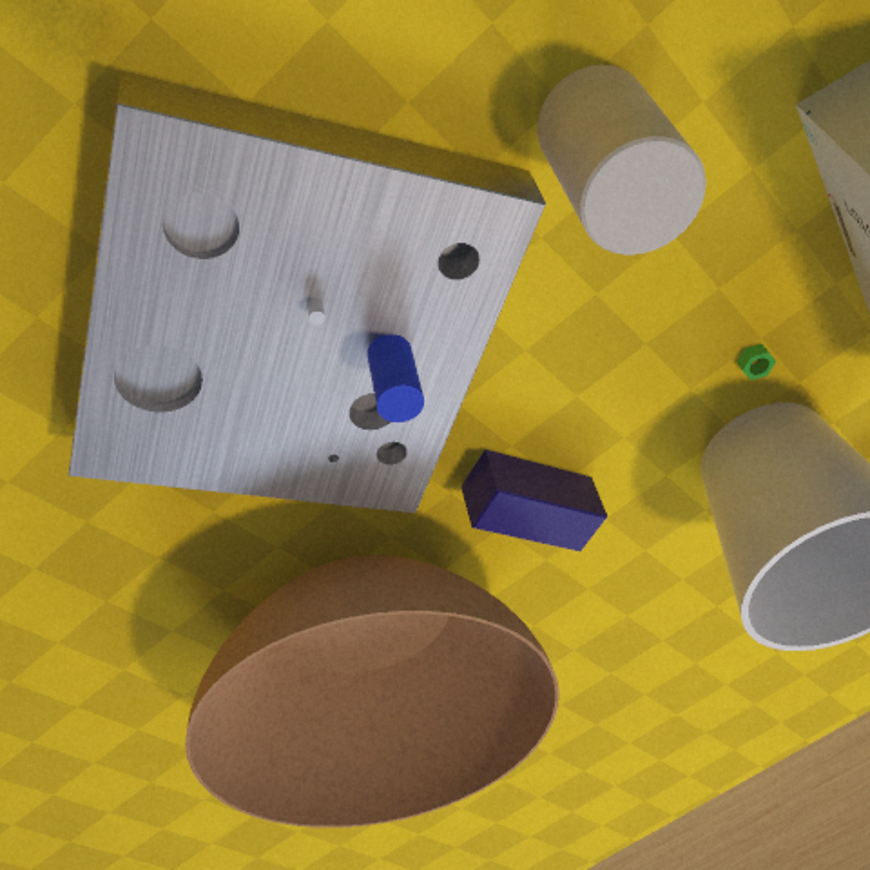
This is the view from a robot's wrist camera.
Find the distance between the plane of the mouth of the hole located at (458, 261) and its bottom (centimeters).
1.5 cm.
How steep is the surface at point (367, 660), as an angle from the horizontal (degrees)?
1°.
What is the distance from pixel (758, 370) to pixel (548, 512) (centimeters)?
10.8 cm.
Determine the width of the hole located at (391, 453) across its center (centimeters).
1.2 cm.
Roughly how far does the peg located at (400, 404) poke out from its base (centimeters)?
2.9 cm.
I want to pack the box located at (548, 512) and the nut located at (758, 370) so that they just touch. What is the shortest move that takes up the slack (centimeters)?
8.2 cm.
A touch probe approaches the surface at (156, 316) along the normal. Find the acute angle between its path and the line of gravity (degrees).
0°.
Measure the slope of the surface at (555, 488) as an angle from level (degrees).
90°.
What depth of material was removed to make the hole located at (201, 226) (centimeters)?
0.4 cm.
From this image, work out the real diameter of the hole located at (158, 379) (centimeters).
3.0 cm.
